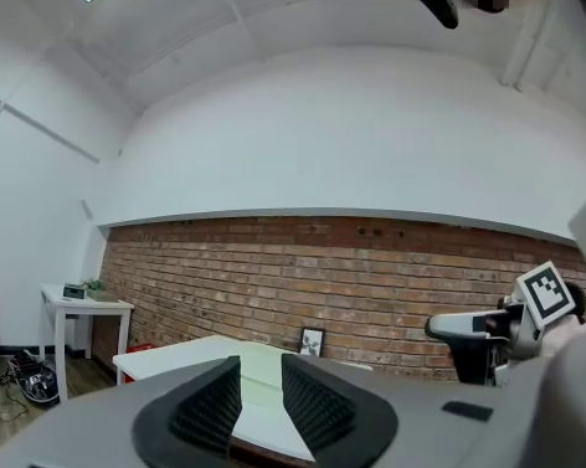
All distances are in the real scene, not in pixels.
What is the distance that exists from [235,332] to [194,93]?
2.249 metres

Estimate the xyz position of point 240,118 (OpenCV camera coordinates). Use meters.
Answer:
(-0.345, -0.834, 1.212)

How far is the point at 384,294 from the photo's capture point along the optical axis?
805 millimetres

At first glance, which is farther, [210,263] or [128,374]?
[210,263]

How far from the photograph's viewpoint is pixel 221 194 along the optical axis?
3.304 ft

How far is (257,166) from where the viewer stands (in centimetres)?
101.5

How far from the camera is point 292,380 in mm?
87

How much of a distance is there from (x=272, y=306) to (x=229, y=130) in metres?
1.177

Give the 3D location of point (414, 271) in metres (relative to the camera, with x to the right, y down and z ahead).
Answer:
(0.570, 0.158, 0.815)

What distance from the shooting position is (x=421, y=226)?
0.875 m

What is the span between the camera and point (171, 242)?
1.156 metres

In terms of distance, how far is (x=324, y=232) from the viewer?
96.3 centimetres

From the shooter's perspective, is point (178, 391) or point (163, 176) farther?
point (163, 176)

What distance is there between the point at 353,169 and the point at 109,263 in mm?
2145

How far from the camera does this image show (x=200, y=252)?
42.31 inches

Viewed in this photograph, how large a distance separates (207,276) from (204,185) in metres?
0.562

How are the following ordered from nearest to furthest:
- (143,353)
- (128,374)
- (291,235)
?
(128,374), (143,353), (291,235)

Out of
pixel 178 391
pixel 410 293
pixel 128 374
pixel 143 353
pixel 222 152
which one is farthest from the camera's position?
pixel 222 152

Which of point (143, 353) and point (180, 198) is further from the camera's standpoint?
point (180, 198)

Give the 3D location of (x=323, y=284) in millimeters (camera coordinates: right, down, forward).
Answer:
(148, 239, 874)

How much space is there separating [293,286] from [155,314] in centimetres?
98.0

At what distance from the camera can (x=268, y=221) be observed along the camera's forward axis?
104.8 cm

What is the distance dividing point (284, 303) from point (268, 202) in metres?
0.503
